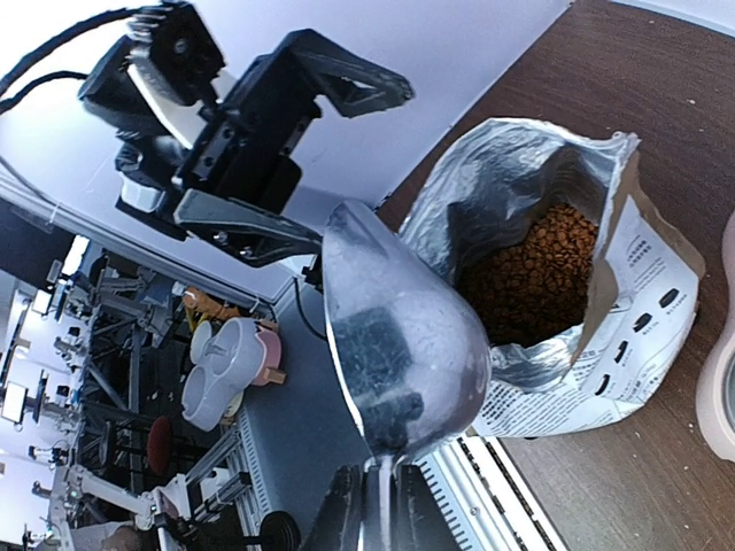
Question: Measure how far the pet food at pixel x=534, y=276 and the point at x=71, y=305 are from each other. Give it in cm. A rough figure will do.
Answer: 441 cm

Question: distance from camera to the metal scoop at pixel x=402, y=333? Give it in cm. A rough figure will do.
Answer: 11 cm

Question: Identify whichever of the point at x=578, y=121 and the pet food at pixel x=534, y=276 lies farther from the camera.
Answer: the point at x=578, y=121

Question: Give me the range from the camera to the point at x=342, y=443. Give it in cm. A rough figure will do.
Answer: 59 cm

